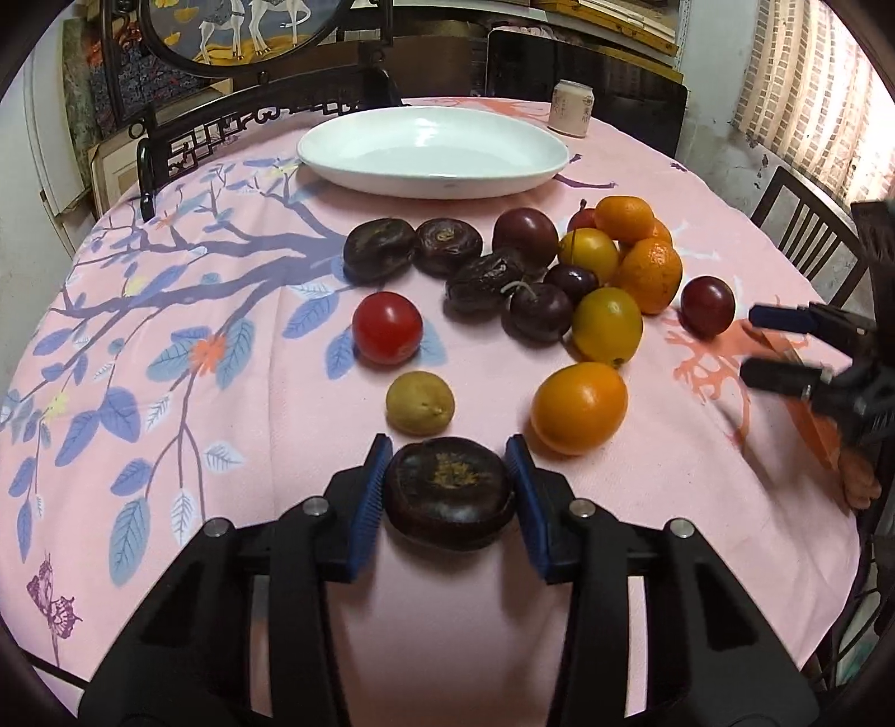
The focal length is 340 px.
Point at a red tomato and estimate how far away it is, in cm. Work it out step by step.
Location: (387, 327)
Edge pixels: (387, 291), (387, 368)
Apparent size = 368 - 291 = 77 px
Real size ~ 3.2 cm
Depth = focal length * real size / apparent size = 340 * 3.2 / 77 = 14.1 cm
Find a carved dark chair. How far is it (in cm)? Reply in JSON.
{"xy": [271, 95], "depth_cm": 31.1}
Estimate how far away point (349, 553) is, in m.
0.065
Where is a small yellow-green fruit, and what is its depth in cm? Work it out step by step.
Location: (419, 402)
Edge pixels: (385, 404), (455, 404)
Apparent size = 455 - 385 = 70 px
Real size ~ 2.5 cm
Depth = focal length * real size / apparent size = 340 * 2.5 / 70 = 12.1 cm
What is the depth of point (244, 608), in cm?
5.2
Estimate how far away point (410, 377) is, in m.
0.125
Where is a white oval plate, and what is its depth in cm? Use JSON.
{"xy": [433, 151], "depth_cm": 31.1}
